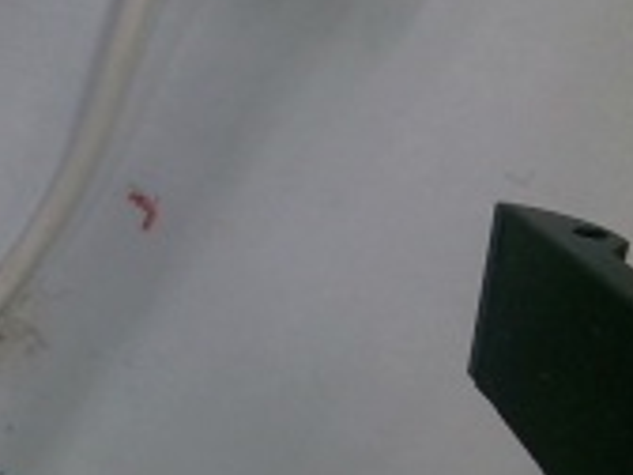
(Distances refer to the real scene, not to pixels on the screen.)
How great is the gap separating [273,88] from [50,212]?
0.225 ft

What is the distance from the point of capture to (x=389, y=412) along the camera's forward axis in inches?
9.60

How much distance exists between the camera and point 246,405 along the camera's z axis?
23.6 cm

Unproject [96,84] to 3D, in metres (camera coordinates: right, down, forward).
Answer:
(-0.059, -0.041, 0.213)

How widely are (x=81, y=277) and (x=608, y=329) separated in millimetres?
158

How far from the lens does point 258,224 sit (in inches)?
8.96

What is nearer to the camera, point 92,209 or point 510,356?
point 510,356

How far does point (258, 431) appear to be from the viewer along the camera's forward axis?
0.24 m

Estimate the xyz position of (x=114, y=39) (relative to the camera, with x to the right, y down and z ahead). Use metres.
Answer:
(-0.053, -0.052, 0.209)

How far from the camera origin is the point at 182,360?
23.0 cm

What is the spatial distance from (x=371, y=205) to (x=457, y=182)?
0.078 ft

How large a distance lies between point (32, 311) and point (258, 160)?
0.08 metres

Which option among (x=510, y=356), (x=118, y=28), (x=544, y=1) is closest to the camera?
(x=510, y=356)

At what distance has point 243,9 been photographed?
21.7 cm

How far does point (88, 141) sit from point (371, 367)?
10.2cm

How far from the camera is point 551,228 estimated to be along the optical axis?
0.356 feet

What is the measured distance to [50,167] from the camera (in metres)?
0.21

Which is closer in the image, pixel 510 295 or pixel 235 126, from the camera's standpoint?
pixel 510 295

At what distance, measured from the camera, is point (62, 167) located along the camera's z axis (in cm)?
21.4

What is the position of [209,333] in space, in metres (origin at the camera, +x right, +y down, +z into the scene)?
(-0.031, 0.027, 0.230)

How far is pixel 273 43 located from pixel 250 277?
0.208 feet

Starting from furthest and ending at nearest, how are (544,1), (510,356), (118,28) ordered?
(544,1)
(118,28)
(510,356)

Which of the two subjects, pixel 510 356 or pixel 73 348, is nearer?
pixel 510 356
